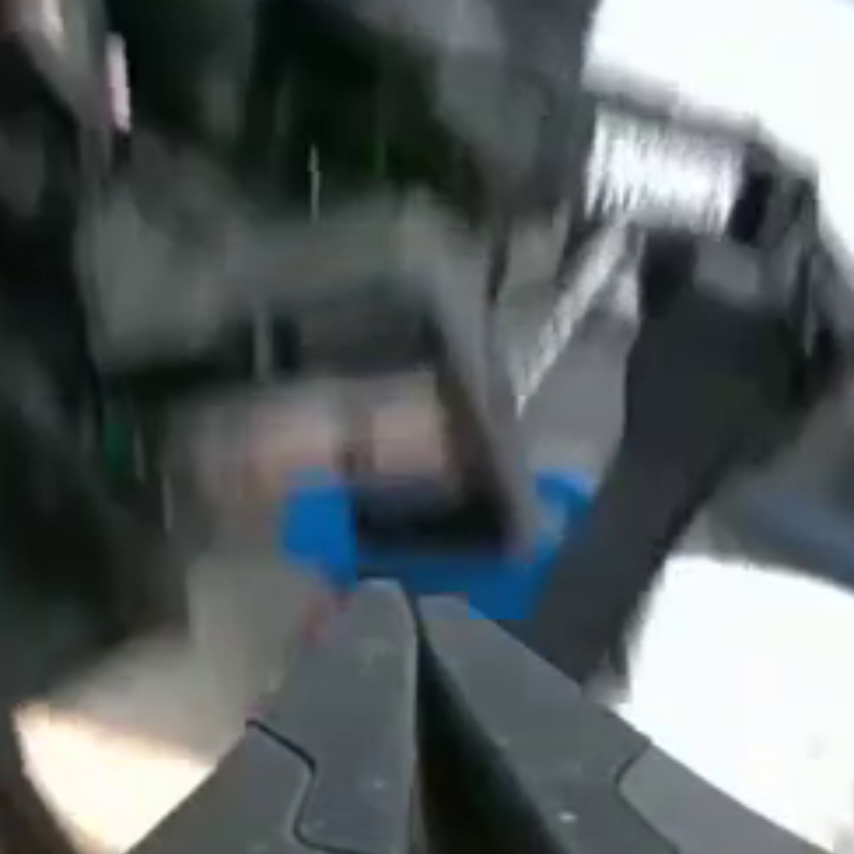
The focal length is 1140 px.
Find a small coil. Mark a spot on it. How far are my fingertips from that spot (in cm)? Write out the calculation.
Where the fingertips would meet: at (416, 636), depth: about 10.9 cm
Small coil: at (663, 162), depth: about 37.6 cm
Forward = object depth - fingertip depth = 37.6 - 10.9 = 26.7 cm
Right of the fingertips: about 10.8 cm
Down from the fingertips: about -11.2 cm
Total distance = sqrt(forward^2 + right^2 + down^2) = sqrt(26.7^2 + 10.8^2 + (-11.2)^2) = 30.9 cm
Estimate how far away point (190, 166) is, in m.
0.224
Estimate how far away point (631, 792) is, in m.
0.067
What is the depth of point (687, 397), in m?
0.446
